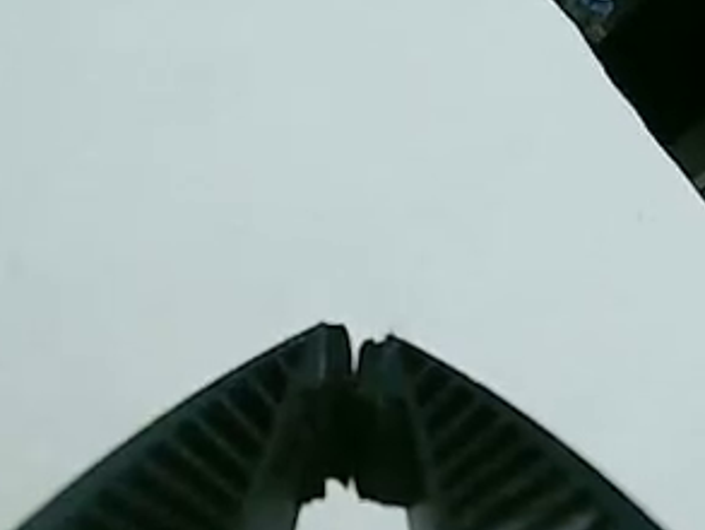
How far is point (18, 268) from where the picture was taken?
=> 339 millimeters
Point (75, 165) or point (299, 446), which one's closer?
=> Point (299, 446)
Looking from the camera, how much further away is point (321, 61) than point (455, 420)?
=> 311 millimeters
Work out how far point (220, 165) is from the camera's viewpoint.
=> 386 millimeters
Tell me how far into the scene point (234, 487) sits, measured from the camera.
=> 107 millimeters
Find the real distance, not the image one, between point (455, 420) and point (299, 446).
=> 18 millimeters
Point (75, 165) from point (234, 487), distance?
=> 273 millimeters
